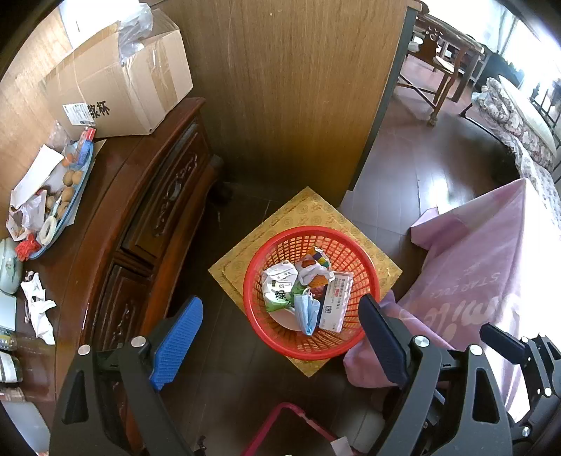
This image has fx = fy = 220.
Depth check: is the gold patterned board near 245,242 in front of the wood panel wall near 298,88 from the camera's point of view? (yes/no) No.
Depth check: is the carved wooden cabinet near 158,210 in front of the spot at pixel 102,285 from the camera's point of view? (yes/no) No.
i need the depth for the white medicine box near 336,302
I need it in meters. Somewhere near 0.36 m.
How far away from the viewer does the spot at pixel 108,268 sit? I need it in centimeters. Maybe 27 cm.
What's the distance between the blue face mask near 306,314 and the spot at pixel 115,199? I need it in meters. About 0.39 m apart.
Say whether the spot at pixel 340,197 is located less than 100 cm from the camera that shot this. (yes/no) Yes.
